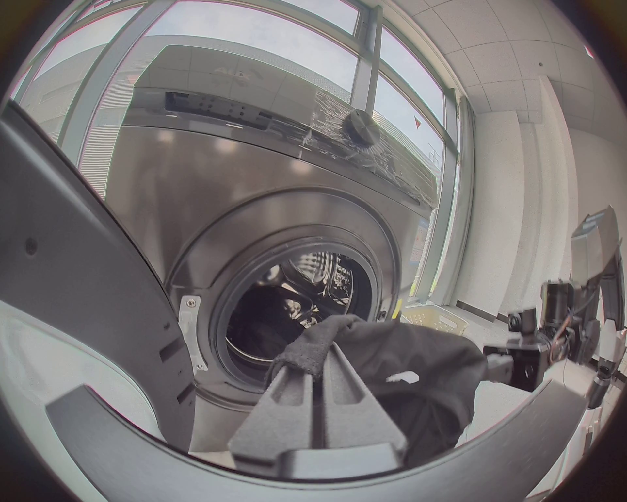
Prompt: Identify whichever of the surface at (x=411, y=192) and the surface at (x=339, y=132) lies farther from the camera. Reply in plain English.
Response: Comparing the surface at (x=339, y=132) and the surface at (x=411, y=192), the more distant object is the surface at (x=411, y=192).

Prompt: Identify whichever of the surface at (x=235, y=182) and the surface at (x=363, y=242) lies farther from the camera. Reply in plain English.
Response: Comparing the surface at (x=363, y=242) and the surface at (x=235, y=182), the more distant object is the surface at (x=363, y=242).

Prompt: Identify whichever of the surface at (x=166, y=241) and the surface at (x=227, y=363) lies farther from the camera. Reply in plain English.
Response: Comparing the surface at (x=227, y=363) and the surface at (x=166, y=241), the more distant object is the surface at (x=227, y=363).

